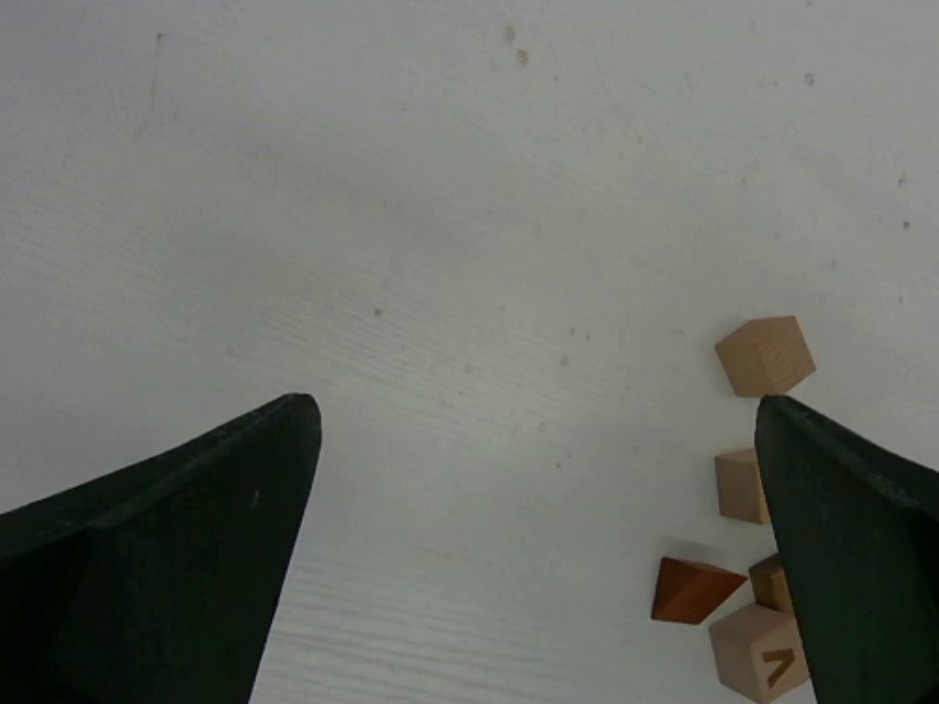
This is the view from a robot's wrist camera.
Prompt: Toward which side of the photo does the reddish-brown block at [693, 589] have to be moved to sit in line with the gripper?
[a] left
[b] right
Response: a

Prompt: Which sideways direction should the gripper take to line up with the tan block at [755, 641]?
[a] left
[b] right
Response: b

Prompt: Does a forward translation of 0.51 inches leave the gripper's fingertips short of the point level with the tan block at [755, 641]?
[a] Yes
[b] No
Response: a

